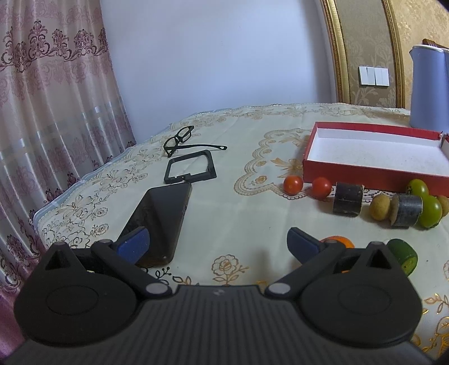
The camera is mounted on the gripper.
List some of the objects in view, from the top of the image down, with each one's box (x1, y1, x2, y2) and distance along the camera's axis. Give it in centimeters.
1. black eyeglasses: [163, 126, 227, 158]; 52.6 cm
2. black plastic frame: [164, 150, 217, 184]; 35.0 cm
3. red cherry tomato: [283, 175, 303, 196]; 25.0 cm
4. red cherry tomato: [312, 177, 332, 200]; 23.1 cm
5. black smartphone: [119, 182, 192, 268]; 27.4 cm
6. dark cylindrical vegetable piece: [333, 182, 363, 216]; 18.9 cm
7. small brown potato: [369, 194, 391, 221]; 17.0 cm

